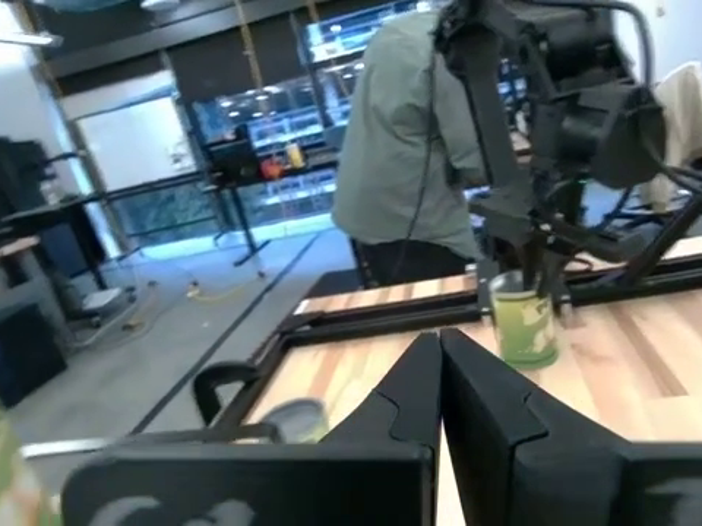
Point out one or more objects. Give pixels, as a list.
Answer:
- person (411, 139)

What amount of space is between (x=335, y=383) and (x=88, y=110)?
5094mm

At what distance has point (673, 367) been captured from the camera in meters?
0.46

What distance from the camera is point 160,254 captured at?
528.8 centimetres

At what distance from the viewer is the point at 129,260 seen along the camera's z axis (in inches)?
206.83

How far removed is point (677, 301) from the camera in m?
0.58

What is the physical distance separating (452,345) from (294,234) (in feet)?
15.71

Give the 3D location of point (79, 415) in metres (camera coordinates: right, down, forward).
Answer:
(-1.419, 0.805, 2.596)

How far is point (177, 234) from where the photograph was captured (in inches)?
198.85

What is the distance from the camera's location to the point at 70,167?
4.36 meters

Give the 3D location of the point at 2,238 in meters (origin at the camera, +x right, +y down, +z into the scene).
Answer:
(-2.414, -0.167, 3.491)

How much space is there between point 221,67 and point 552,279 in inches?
181.80

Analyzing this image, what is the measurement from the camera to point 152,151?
479.7 cm

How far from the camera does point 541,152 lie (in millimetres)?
427

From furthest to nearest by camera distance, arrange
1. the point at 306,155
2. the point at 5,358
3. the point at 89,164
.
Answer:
1. the point at 89,164
2. the point at 306,155
3. the point at 5,358

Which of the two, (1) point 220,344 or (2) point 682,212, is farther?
(1) point 220,344

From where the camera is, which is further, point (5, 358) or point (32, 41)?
point (32, 41)

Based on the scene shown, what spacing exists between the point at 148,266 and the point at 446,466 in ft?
17.18
